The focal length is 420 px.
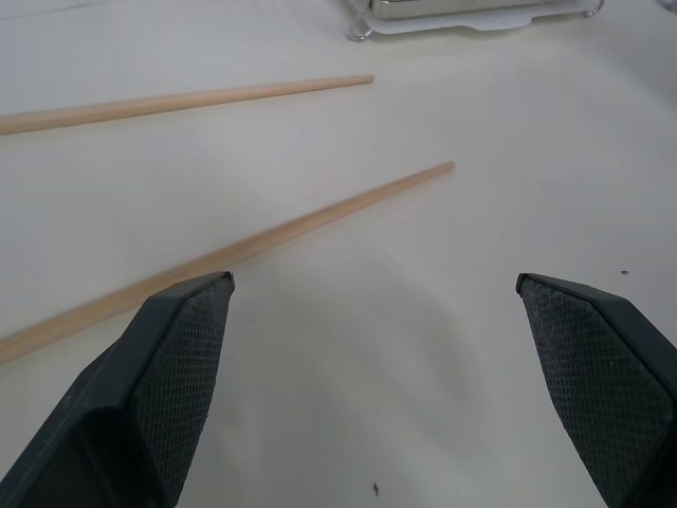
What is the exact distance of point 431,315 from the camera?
0.523ft

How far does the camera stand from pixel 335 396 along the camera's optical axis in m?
0.14

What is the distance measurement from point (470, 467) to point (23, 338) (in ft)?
0.48

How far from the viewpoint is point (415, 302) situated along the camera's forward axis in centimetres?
16.3

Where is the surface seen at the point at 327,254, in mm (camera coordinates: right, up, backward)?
(-5, 0, -170)

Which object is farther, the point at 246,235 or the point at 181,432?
the point at 246,235

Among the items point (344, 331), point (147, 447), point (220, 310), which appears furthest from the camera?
point (344, 331)

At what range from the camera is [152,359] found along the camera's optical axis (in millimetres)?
62

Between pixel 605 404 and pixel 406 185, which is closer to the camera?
pixel 605 404

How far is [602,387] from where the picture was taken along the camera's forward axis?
7.1 cm

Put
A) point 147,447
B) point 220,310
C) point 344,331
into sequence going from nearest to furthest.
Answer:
point 147,447
point 220,310
point 344,331

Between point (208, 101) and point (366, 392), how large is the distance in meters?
0.16

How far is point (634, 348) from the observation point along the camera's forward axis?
64mm

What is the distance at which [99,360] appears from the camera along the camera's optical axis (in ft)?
0.22

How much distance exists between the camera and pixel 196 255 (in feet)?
0.52

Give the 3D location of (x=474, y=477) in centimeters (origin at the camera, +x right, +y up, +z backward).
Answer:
(4.1, -6.7, -12.5)

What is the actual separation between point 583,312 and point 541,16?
1.077 ft

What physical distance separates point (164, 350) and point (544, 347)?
7.8 cm

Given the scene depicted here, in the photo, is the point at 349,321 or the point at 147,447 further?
the point at 349,321

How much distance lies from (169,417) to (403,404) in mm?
92

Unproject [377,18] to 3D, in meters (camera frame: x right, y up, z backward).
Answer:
(0.024, 0.147, -0.258)

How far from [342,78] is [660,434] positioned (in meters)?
0.23

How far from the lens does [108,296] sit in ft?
0.47
